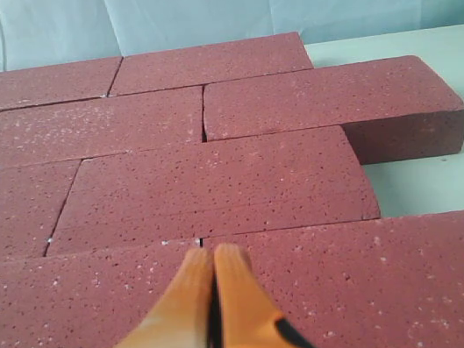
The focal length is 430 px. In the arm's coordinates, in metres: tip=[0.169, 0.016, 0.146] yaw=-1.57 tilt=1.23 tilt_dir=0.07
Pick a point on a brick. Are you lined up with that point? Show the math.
Brick: pixel (274, 54)
Spot straight below the gripper: below the image
Offset right in the image ≈ 0.048 m
Offset up in the image ≈ 0.416 m
Image right, in the arm's axes = (cos(yaw), sin(yaw)) = (cos(-1.57), sin(-1.57)) = (0.001, -1.000)
Image up, in the arm's axes = (-sin(yaw), cos(yaw)) = (1.000, 0.001)
Move = offset right * image right + offset up * image up = 0.048 * (0.001, -1.000) + 0.416 * (1.000, 0.001) = (0.416, -0.048) m
New position = tip + move = (0.169, 0.016) + (0.416, -0.048) = (0.585, -0.032) m
Distance to move = sqrt(0.416^2 + (-0.048)^2) = 0.419 m
Lined up (within 0.02 m)? 0.419 >= 0.02, so no
